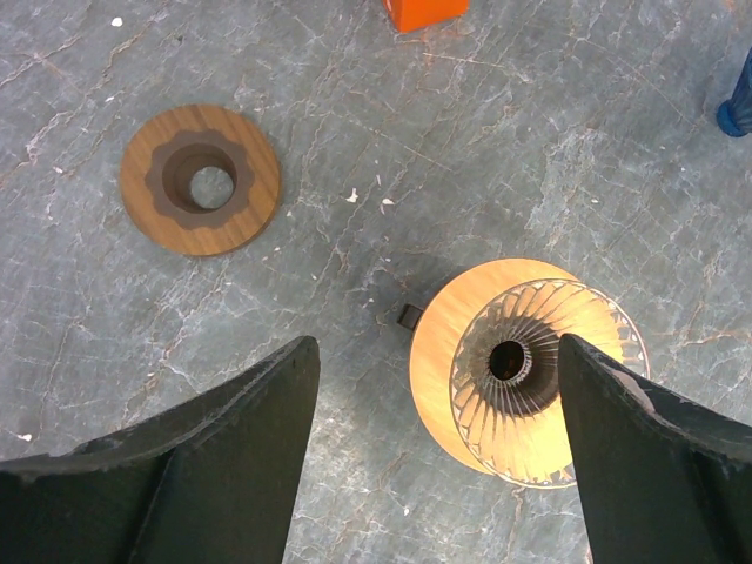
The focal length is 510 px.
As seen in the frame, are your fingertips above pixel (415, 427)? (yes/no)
Yes.

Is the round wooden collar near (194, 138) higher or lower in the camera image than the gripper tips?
In the camera image, the round wooden collar near (194, 138) appears higher than the gripper tips.

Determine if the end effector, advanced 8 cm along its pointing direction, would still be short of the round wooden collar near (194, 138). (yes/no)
yes

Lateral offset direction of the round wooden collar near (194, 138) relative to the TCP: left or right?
It's left for the round wooden collar near (194, 138).

